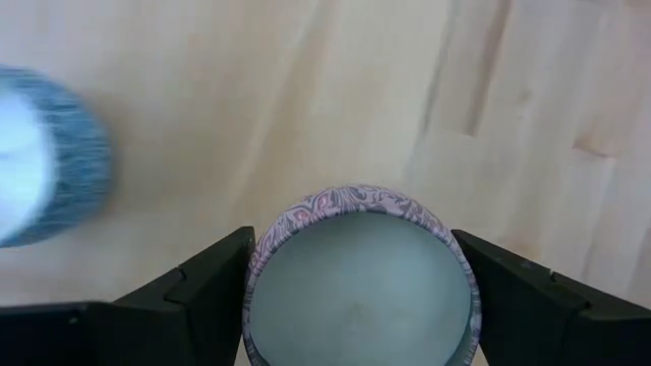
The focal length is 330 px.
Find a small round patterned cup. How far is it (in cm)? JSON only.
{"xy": [361, 273], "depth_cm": 8.3}
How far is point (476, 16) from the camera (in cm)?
27.6
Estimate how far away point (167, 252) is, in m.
0.284
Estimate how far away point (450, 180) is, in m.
0.287
